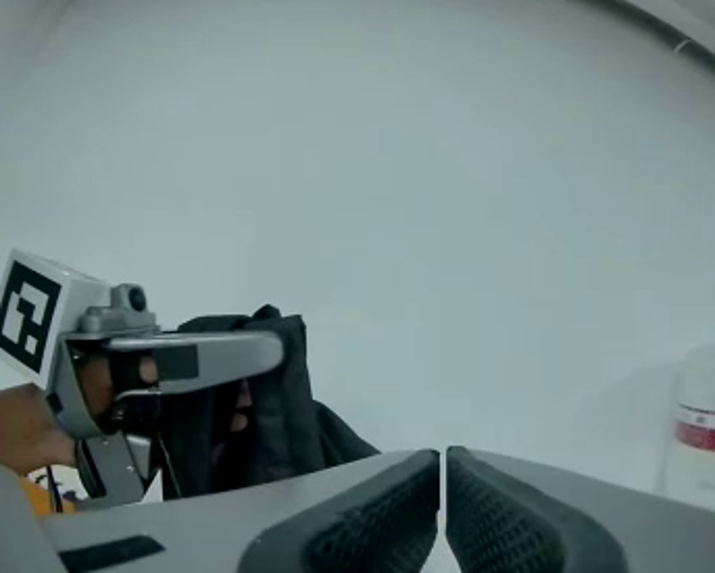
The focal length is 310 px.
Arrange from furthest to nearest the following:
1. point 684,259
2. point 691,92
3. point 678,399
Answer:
point 691,92, point 684,259, point 678,399

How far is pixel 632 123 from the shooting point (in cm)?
79.4

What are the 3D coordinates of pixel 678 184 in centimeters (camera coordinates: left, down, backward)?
(-112.5, -39.2, -73.8)

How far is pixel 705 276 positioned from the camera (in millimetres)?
675

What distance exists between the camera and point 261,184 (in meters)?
0.89

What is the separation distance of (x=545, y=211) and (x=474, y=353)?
0.46 metres

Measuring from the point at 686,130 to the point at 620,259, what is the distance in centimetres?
78.3

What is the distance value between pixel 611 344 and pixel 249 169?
115.9 centimetres

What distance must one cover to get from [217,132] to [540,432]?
4.198 ft

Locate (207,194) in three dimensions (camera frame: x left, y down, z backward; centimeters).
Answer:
(44.1, -26.1, -90.4)

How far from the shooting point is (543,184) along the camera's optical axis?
2.603 ft

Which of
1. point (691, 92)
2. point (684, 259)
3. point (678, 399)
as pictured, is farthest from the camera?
point (691, 92)

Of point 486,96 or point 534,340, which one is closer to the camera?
point 534,340

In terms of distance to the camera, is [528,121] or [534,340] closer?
[534,340]

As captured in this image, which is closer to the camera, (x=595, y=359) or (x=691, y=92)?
(x=595, y=359)

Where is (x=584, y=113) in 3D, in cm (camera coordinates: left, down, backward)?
(-74.0, -61.2, -81.7)

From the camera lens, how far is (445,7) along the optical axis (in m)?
0.94

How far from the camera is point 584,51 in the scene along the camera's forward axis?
2.826 ft

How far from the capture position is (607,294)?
71.9cm

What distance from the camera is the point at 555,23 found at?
89.3 cm

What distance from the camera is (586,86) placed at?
834 millimetres

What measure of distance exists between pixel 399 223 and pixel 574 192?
0.55 m

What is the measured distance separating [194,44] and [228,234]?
836 mm
